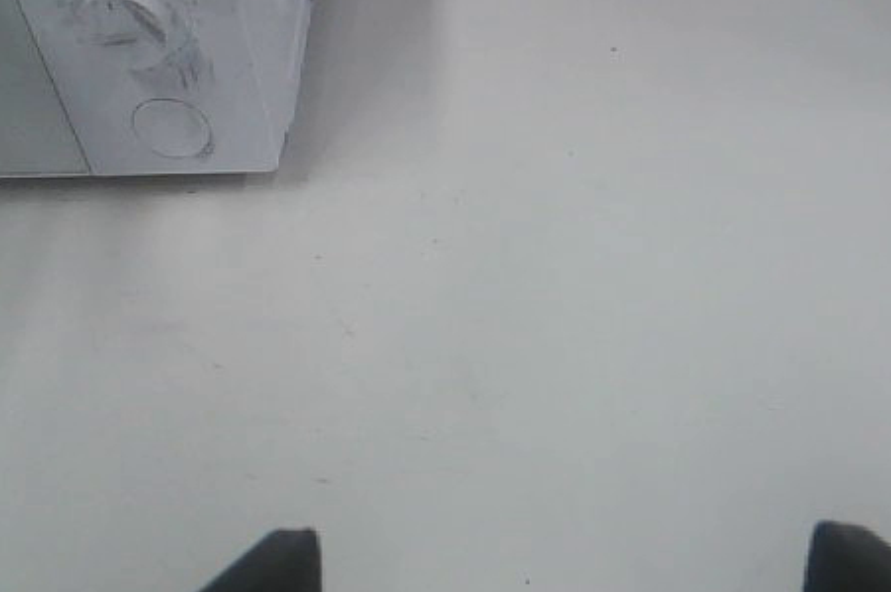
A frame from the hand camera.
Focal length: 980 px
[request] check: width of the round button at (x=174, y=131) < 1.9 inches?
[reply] Yes.
